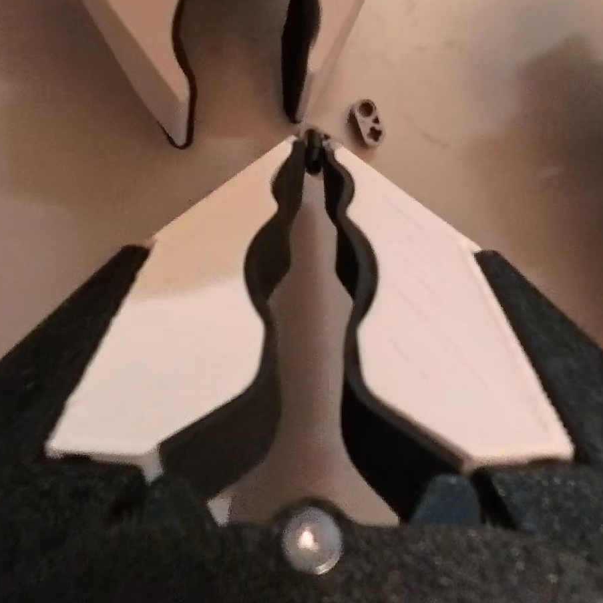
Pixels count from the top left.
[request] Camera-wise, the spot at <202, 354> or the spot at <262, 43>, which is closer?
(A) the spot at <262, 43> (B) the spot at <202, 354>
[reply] (B) the spot at <202, 354>
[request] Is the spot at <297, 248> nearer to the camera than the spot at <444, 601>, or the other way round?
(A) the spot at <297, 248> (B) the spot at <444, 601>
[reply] (B) the spot at <444, 601>
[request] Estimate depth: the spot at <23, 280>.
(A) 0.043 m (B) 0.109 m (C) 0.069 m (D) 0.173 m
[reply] (D) 0.173 m
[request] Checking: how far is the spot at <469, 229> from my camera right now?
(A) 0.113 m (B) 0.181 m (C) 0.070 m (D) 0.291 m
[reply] (B) 0.181 m
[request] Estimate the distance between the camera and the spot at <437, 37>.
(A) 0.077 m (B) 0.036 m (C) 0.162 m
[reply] (C) 0.162 m
